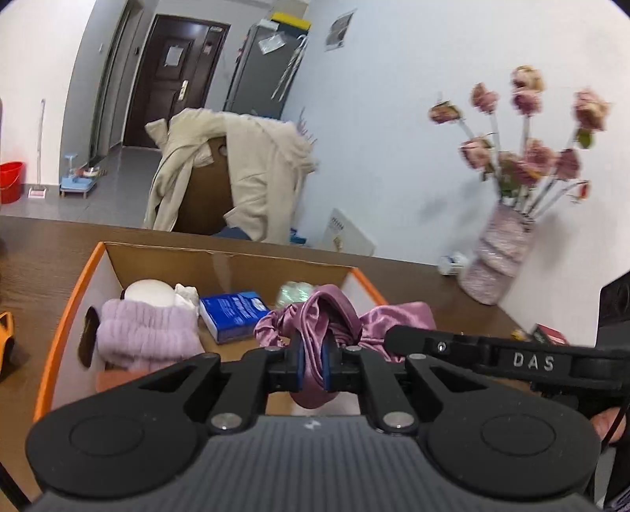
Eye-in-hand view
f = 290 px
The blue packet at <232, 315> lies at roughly 308 mm from the camera.
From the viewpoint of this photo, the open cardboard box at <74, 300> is 181 mm away.
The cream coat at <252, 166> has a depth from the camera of 941 mm.
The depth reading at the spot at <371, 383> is 77 mm.
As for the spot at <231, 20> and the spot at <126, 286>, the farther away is the spot at <231, 20>.
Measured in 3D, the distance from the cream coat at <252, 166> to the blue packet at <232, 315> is 750 mm.
